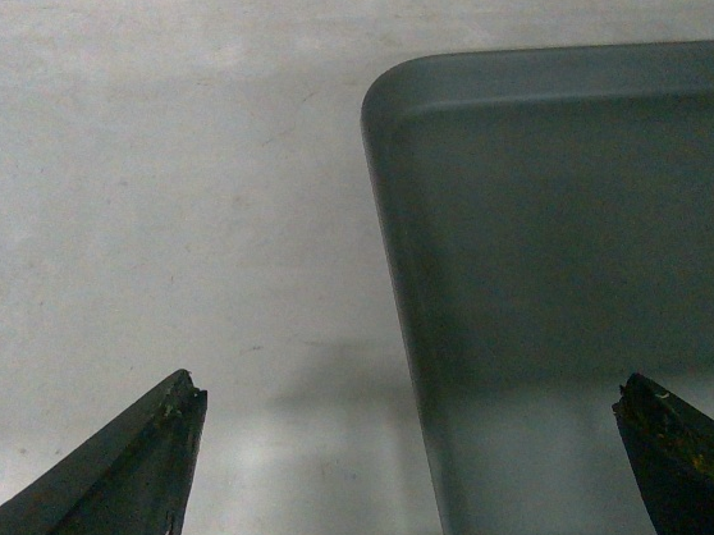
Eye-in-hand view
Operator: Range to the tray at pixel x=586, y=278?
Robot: It's roughly 5.7 inches from the lens.
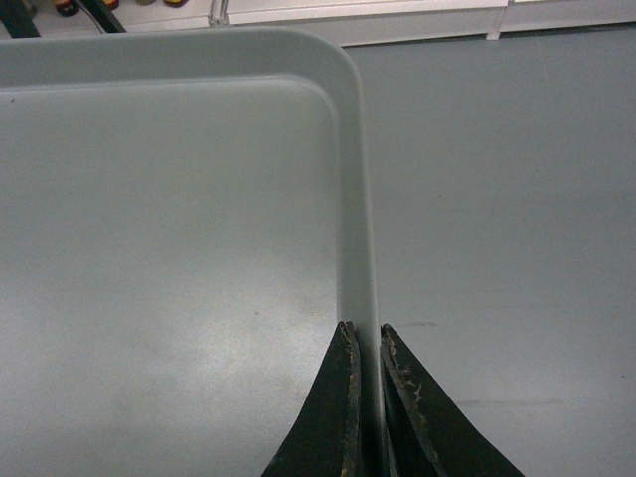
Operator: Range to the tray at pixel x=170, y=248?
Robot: It's roughly 4.8 inches from the lens.
